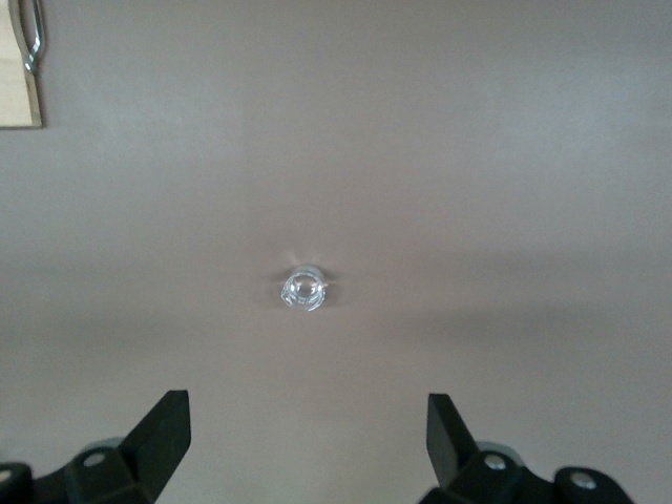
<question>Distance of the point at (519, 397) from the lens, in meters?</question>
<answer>About 0.570 m.</answer>
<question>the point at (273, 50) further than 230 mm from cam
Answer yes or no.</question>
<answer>Yes.</answer>
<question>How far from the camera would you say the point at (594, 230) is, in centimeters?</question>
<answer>About 52.4 cm.</answer>
